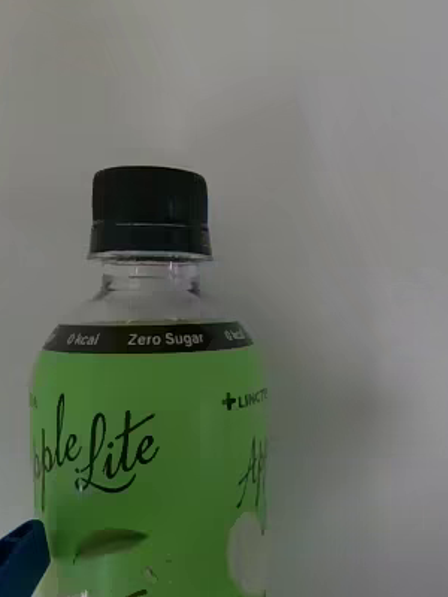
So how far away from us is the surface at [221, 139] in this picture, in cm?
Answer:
19.3 centimetres
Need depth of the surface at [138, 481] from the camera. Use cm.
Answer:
13.1 centimetres
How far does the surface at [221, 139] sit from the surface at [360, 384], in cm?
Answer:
9.0 centimetres
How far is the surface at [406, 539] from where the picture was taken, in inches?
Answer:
7.4 inches
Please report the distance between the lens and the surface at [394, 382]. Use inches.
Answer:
7.4 inches
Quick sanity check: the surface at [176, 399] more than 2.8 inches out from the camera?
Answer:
yes
